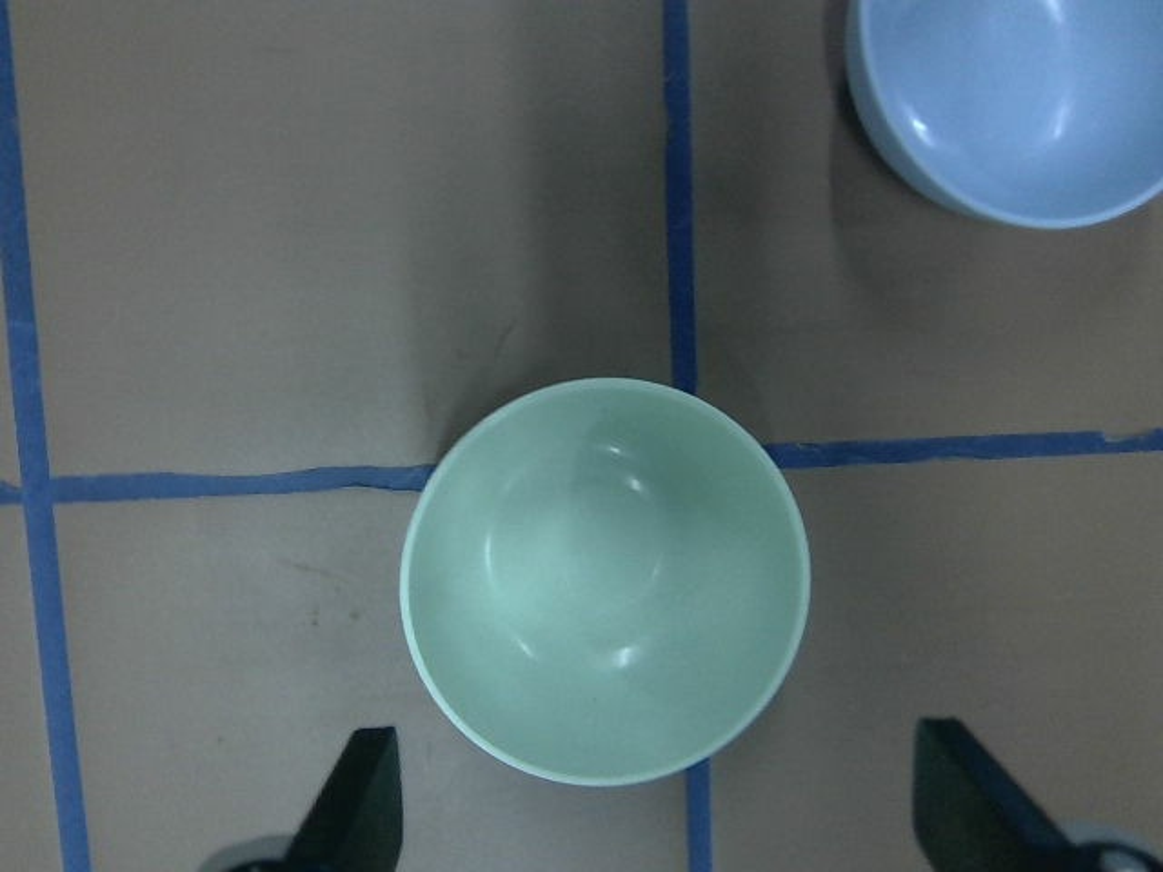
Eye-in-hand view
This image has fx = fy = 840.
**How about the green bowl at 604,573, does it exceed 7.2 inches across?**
no

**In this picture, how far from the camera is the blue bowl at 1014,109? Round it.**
approximately 13 inches

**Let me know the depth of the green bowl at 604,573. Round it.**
approximately 13 inches

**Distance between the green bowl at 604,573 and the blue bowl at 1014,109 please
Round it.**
approximately 9 inches

